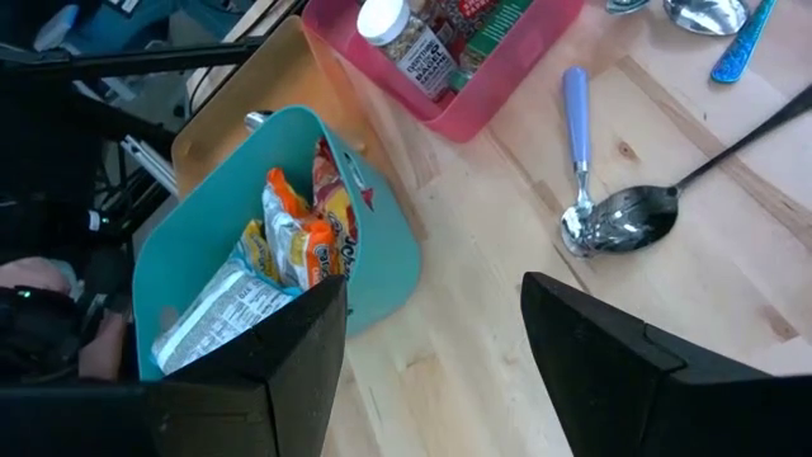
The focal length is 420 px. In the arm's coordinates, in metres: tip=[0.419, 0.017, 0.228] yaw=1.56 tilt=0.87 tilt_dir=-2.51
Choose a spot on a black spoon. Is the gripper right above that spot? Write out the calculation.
Black spoon: at (635, 218)
Spot straight below the gripper: (610, 332)
Gap right in the picture ≈ 0.028 m
Gap up in the picture ≈ 0.074 m
Picture right, in the arm's axes = (cos(yaw), sin(yaw)) = (cos(1.56), sin(1.56)) = (0.011, 1.000)
Picture up, in the arm's axes = (-sin(yaw), cos(yaw)) = (-1.000, 0.011)
Move = gap right × picture right + gap up × picture up = 0.028 × (0.011, 1.000) + 0.074 × (-1.000, 0.011) = (-0.074, 0.029) m
Goal = tip + move = (0.419, 0.017) + (-0.074, 0.029) = (0.345, 0.046) m
Distance to move = √((-0.074)² + 0.029²) = 0.079 m
Lined up (within 0.02 m)? 0.079 ≥ 0.02, so no
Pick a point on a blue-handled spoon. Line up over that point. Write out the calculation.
Blue-handled spoon: at (576, 114)
Spot straight below the gripper: (610, 332)
Gap right in the picture ≈ -0.001 m
Gap up in the picture ≈ 0.170 m
Picture right, in the arm's axes = (cos(yaw), sin(yaw)) = (cos(1.56), sin(1.56)) = (0.011, 1.000)
Picture up, in the arm's axes = (-sin(yaw), cos(yaw)) = (-1.000, 0.011)
Move = gap right × picture right + gap up × picture up = -0.001 × (0.011, 1.000) + 0.170 × (-1.000, 0.011) = (-0.170, 0.001) m
Goal = tip + move = (0.419, 0.017) + (-0.170, 0.001) = (0.249, 0.018) m
Distance to move = √((-0.170)² + 0.001²) = 0.170 m
Already lined up (within 0.02 m)? 0.170 ≥ 0.02, so no
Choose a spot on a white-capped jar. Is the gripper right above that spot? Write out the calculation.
White-capped jar: at (405, 37)
Spot straight below the gripper: (610, 332)
Gap right in the picture ≈ -0.106 m
Gap up in the picture ≈ 0.234 m
Picture right, in the arm's axes = (cos(yaw), sin(yaw)) = (cos(1.56), sin(1.56)) = (0.011, 1.000)
Picture up, in the arm's axes = (-sin(yaw), cos(yaw)) = (-1.000, 0.011)
Move = gap right × picture right + gap up × picture up = -0.106 × (0.011, 1.000) + 0.234 × (-1.000, 0.011) = (-0.235, -0.103) m
Goal = tip + move = (0.419, 0.017) + (-0.235, -0.103) = (0.184, -0.086) m
Distance to move = √((-0.235)² + (-0.103)²) = 0.257 m
Lined up (within 0.02 m)? 0.257 ≥ 0.02, so no
